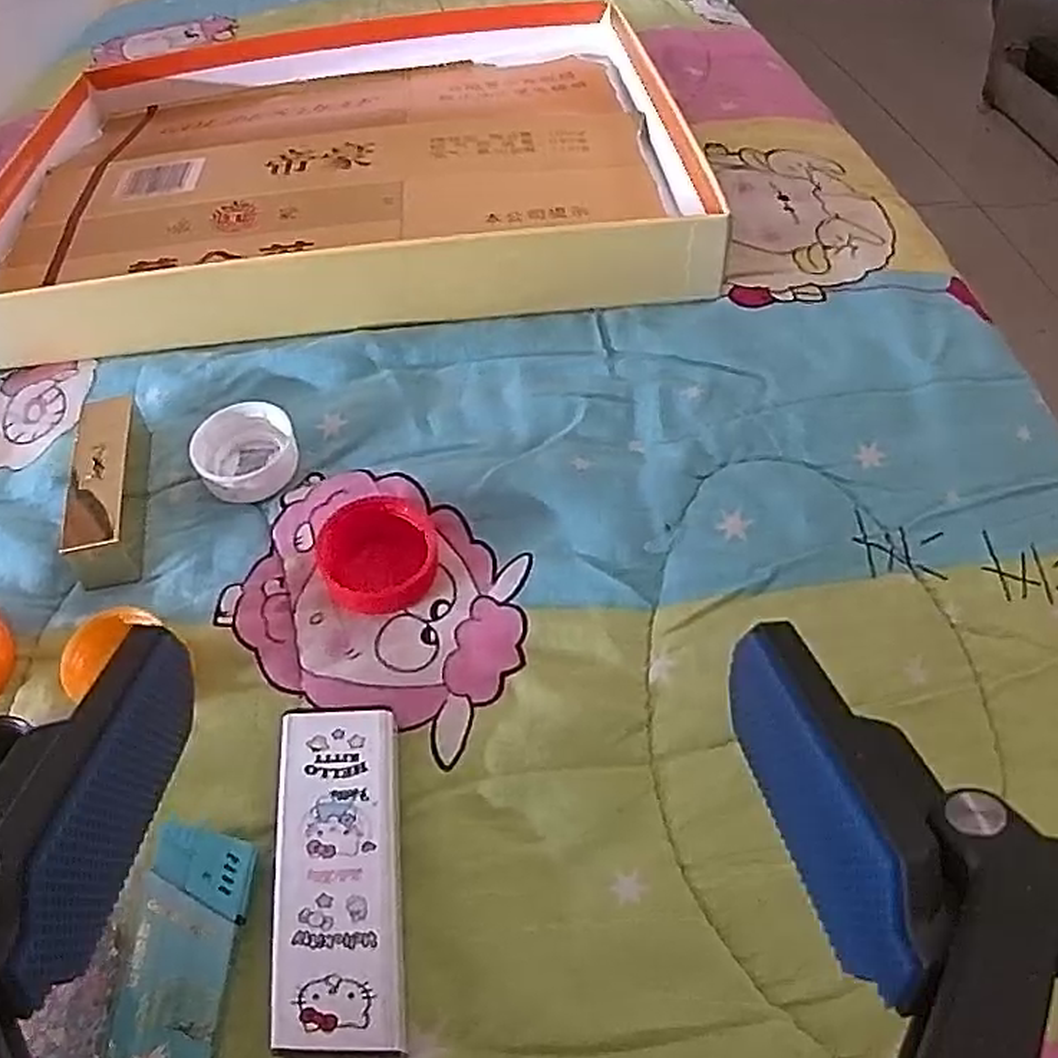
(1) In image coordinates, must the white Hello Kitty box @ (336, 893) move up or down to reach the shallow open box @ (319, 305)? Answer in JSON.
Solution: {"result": "up"}
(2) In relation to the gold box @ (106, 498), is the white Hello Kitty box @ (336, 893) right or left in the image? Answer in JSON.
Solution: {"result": "right"}
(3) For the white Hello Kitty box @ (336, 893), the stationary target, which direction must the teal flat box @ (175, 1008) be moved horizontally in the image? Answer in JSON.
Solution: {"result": "right"}
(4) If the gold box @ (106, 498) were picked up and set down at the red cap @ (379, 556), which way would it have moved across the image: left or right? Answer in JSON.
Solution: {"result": "right"}
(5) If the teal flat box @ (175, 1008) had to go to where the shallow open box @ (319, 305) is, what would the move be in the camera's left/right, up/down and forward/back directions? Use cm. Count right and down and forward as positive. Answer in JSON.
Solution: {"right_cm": 0.8, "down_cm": -15.1, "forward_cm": 15.1}
